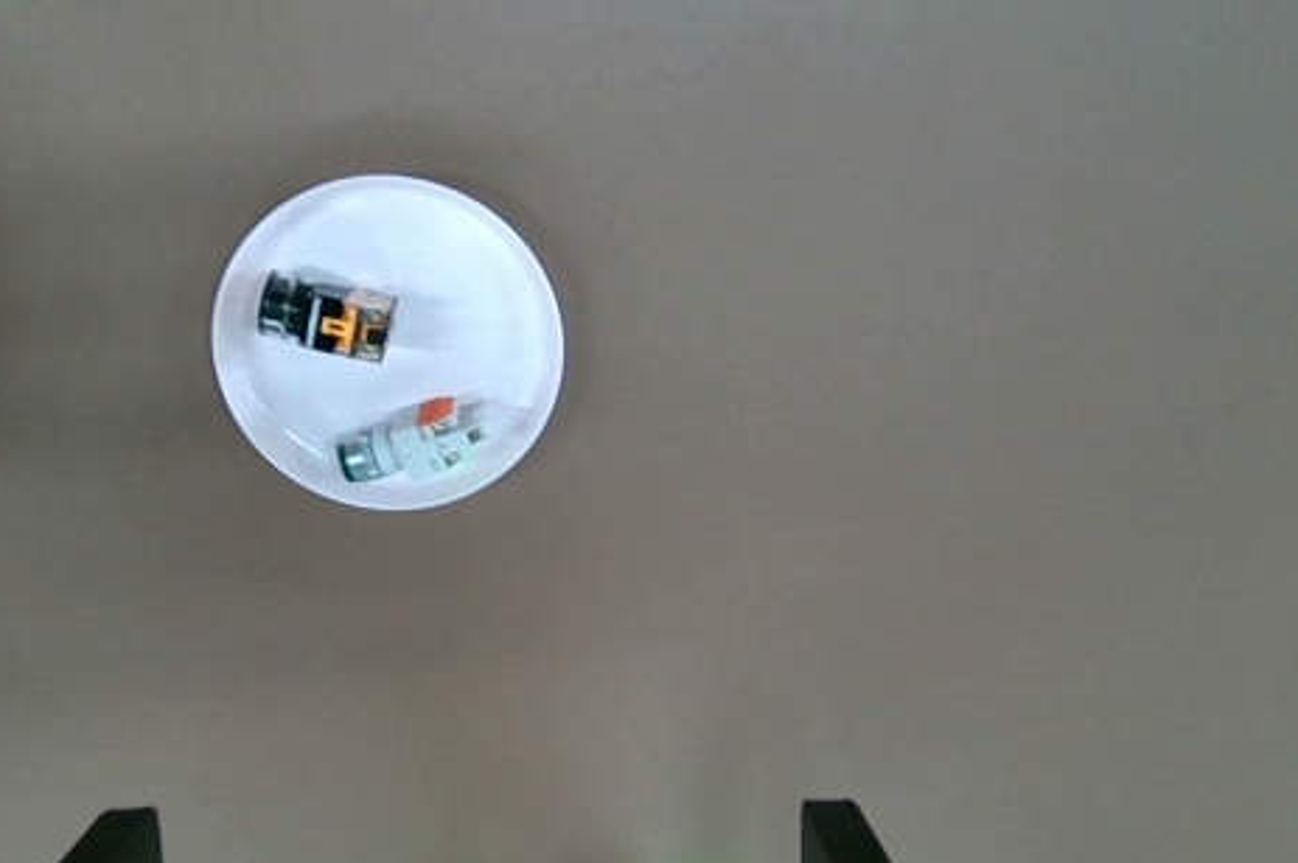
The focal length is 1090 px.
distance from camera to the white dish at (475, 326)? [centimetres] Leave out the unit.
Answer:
58
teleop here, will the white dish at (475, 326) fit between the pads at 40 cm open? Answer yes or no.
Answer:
Yes
